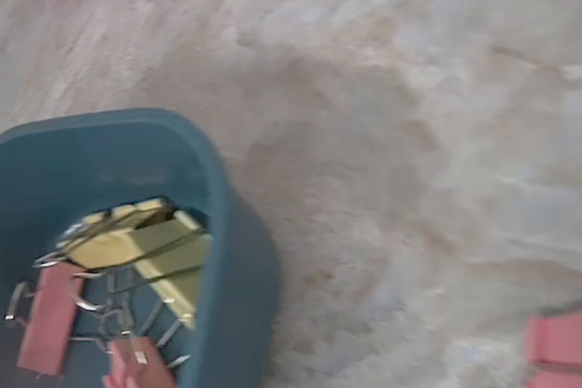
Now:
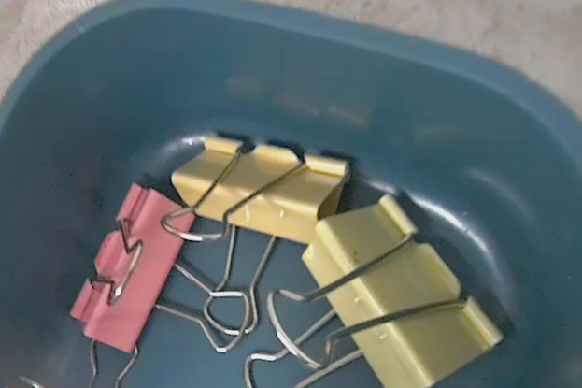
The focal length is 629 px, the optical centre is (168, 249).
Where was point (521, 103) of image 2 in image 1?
[169, 125]
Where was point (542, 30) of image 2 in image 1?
[272, 85]
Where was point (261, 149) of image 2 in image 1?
[115, 211]
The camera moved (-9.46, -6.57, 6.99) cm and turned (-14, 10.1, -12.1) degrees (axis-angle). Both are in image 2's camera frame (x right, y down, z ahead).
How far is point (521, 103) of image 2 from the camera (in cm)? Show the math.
Match in image 1: (169, 125)
Lens distortion: small, but non-square pixels can throw off triangulation
Estimated depth: about 12.8 cm
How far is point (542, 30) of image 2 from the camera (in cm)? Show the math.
Match in image 1: (272, 85)
Lens distortion: small, but non-square pixels can throw off triangulation
Estimated depth: about 19.1 cm
